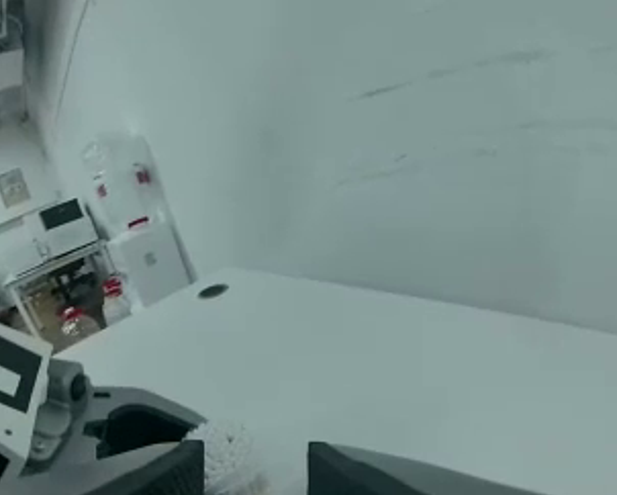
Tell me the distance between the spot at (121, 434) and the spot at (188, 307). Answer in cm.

41.9

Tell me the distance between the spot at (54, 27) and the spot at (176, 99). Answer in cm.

198.8

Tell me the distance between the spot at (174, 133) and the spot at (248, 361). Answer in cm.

105.2

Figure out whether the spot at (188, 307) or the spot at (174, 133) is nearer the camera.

spot at (188, 307)

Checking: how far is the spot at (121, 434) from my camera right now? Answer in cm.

16.7

